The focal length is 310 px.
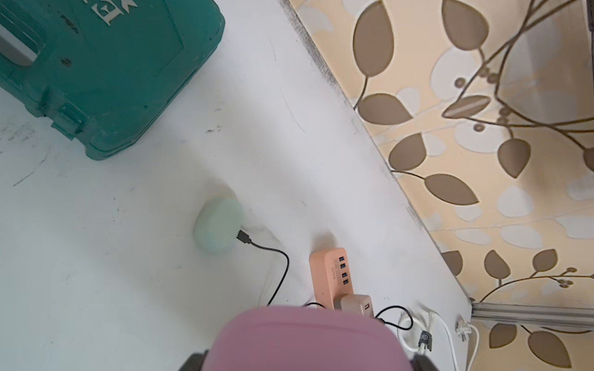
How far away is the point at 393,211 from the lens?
2.047 feet

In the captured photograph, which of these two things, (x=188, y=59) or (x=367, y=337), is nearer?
(x=367, y=337)

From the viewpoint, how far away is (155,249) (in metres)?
0.30

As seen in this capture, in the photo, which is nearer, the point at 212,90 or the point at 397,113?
the point at 212,90

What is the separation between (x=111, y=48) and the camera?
257 mm

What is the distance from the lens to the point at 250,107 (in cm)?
41.4

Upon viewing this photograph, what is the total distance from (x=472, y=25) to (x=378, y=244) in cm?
35.6

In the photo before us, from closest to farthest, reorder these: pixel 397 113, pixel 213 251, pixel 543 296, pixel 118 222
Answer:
pixel 118 222 < pixel 213 251 < pixel 397 113 < pixel 543 296

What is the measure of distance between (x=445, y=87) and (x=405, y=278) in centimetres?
34.2

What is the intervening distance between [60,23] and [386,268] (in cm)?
53.8

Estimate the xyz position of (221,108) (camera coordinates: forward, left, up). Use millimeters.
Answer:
(382, 91, 87)

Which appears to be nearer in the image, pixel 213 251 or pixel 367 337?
pixel 367 337

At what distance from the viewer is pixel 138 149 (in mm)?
309

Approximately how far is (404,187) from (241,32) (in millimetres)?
454

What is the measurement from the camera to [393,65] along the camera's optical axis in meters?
0.53

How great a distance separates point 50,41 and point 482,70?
52.7 centimetres

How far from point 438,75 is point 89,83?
18.96 inches

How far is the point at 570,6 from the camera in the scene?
0.38m

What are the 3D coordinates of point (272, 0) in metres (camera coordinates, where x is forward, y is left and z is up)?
(0.488, 0.037, 0.267)

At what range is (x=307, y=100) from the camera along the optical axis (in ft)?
1.64

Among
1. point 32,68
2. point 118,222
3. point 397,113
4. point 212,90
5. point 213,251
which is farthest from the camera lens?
point 397,113

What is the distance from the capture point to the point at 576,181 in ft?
1.68

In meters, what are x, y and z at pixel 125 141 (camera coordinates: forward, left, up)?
(0.261, 0.140, 0.033)
